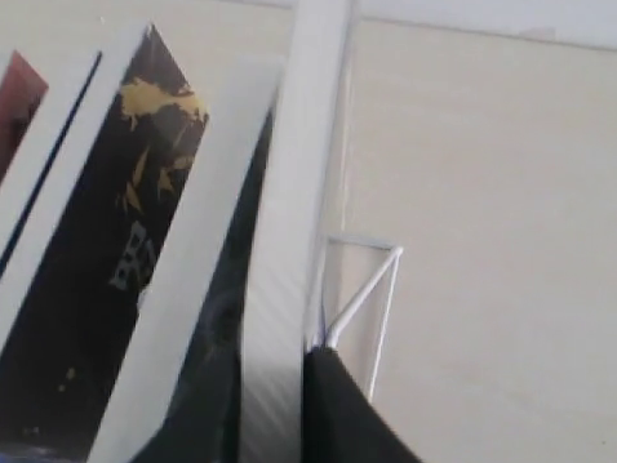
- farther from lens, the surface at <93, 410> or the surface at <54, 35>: surface at <54, 35>
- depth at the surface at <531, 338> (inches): 14
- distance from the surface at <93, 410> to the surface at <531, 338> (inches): 9
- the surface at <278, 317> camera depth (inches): 4
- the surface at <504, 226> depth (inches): 15
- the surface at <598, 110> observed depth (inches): 16
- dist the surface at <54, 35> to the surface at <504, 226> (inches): 14
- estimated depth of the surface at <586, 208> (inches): 15
